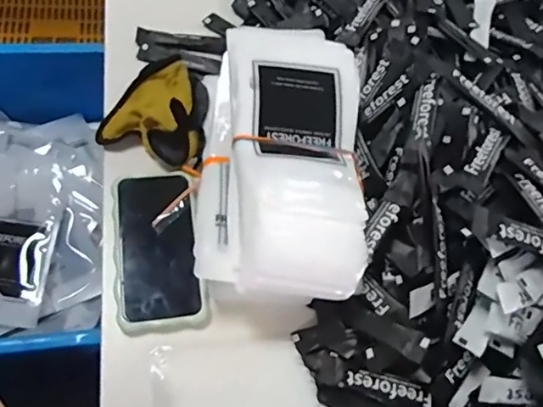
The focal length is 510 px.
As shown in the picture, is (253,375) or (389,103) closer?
(253,375)

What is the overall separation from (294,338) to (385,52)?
31.2 cm

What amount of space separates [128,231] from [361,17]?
0.351m

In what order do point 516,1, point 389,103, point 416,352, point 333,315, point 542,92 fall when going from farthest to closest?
point 516,1 > point 542,92 > point 389,103 > point 333,315 > point 416,352

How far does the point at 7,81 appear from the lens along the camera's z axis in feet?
2.424

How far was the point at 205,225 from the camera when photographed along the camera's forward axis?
17.48 inches

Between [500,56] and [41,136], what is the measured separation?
646 mm

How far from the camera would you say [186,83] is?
55.1cm

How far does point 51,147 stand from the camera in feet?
2.464

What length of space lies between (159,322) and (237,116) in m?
0.197

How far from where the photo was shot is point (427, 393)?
17.69 inches

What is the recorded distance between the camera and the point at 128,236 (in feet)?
1.552

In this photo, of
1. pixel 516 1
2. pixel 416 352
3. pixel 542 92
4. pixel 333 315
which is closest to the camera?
pixel 416 352

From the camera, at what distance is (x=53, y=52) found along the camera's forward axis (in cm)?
71.1

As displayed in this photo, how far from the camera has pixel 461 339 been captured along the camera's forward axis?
0.438 metres

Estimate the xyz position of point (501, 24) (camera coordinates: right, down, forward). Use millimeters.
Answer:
(290, -227, 650)

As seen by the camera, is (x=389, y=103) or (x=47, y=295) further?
(x=47, y=295)

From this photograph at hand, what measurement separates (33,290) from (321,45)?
0.451 metres

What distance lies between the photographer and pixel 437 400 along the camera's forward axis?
17.51 inches

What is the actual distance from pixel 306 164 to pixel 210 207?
0.094 metres

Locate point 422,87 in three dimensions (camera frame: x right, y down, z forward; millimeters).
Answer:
(145, -111, 491)

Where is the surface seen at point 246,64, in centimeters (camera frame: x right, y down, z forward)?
(-2.4, -13.1, 47.7)

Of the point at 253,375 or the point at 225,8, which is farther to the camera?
the point at 225,8
